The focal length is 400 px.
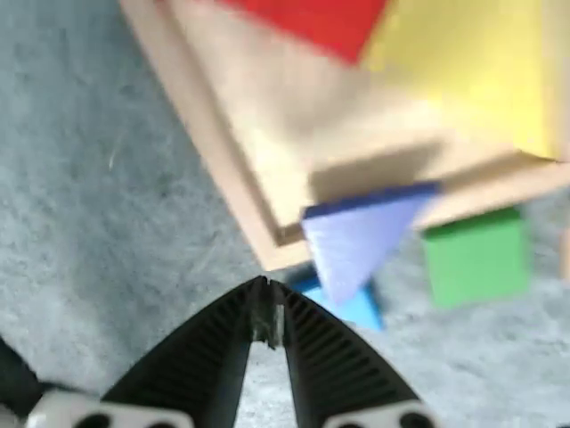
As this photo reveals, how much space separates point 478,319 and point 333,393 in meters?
0.119

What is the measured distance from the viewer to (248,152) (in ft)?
0.476

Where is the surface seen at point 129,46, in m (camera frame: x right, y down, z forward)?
(-0.054, -0.055, 0.132)

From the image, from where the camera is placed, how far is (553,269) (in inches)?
6.35

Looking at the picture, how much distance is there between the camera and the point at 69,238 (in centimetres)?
17.5

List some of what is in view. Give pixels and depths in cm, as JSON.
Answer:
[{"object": "green square", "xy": [471, 255], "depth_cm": 15.0}, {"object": "purple triangle", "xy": [362, 236], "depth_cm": 14.2}]

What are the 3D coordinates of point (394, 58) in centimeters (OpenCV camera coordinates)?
(2.9, -4.5, 11.6)

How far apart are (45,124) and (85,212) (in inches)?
1.49

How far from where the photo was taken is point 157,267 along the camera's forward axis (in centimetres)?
17.9

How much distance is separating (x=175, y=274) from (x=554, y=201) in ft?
0.507

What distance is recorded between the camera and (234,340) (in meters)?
0.099

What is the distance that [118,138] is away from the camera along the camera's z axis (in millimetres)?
149

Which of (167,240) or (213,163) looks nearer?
(213,163)

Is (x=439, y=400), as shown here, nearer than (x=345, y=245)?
No

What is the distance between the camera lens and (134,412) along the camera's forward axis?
72 millimetres

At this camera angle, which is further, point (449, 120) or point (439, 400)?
point (439, 400)

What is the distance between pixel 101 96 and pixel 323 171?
8.3cm

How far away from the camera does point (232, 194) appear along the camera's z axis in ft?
0.486
